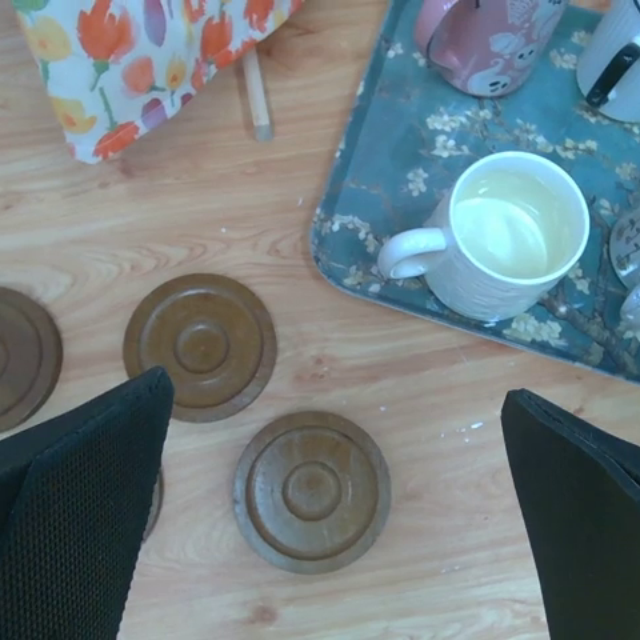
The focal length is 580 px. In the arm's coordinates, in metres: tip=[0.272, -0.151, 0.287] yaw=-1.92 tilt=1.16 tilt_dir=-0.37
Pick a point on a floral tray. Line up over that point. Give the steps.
Floral tray: pixel (424, 130)
Spot straight below the gripper: (319, 460)
Gap right in the image ≈ 0.078 m
Gap up in the image ≈ 0.265 m
Image right, in the arm's axes = (cos(yaw), sin(yaw)) = (cos(-1.92), sin(-1.92)) = (-0.342, -0.940)
Image up, in the arm's axes = (-sin(yaw), cos(yaw)) = (0.940, -0.342)
Move = gap right × image right + gap up × image up = 0.078 × (-0.342, -0.940) + 0.265 × (0.940, -0.342) = (0.222, -0.164) m
Target = tip + move = (0.272, -0.151) + (0.222, -0.164) = (0.494, -0.315) m
Distance to move = √(0.222² + (-0.164)²) = 0.276 m
Lined up before moving (within 0.02 m)? 0.276 ≥ 0.02, so no
